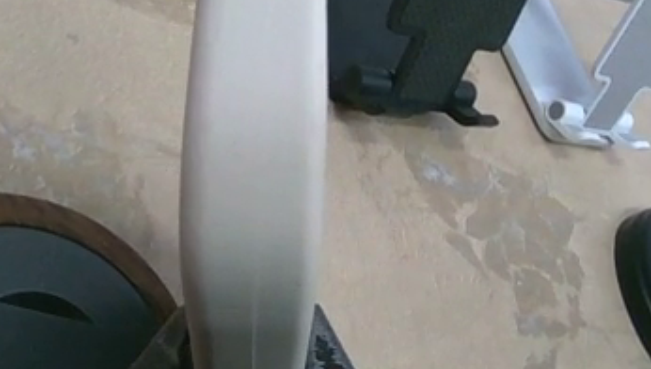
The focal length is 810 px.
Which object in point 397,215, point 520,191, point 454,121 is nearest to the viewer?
point 397,215

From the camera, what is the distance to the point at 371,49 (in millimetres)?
320

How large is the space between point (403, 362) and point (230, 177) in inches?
8.12

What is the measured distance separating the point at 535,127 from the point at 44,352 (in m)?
0.29

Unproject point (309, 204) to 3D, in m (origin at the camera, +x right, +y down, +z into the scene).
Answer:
(-0.002, 0.002, 0.073)

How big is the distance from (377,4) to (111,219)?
0.17 m

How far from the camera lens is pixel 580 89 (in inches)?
17.01

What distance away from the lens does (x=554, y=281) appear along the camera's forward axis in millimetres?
345

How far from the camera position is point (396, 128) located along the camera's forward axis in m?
0.33

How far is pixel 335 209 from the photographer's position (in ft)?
0.92

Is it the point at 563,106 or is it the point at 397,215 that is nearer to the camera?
the point at 397,215

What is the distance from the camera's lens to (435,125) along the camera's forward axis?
34.7 centimetres

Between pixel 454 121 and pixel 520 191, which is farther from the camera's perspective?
pixel 520 191

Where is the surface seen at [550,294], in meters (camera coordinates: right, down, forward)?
(0.093, 0.046, 0.338)

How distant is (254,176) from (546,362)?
0.27 metres

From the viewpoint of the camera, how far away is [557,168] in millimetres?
398

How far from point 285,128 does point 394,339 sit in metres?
0.20

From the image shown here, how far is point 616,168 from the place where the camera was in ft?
1.44

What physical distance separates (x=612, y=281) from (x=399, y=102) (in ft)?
0.48

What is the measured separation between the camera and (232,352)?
0.08 meters

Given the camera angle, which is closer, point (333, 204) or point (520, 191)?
point (333, 204)

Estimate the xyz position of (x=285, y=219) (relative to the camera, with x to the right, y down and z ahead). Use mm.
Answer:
(-4, 3, 72)

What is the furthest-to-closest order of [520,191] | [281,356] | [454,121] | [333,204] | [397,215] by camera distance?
[520,191] → [454,121] → [397,215] → [333,204] → [281,356]
